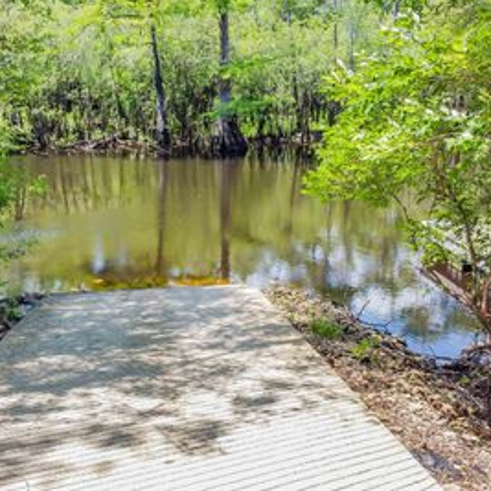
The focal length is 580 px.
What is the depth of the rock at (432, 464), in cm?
279.8
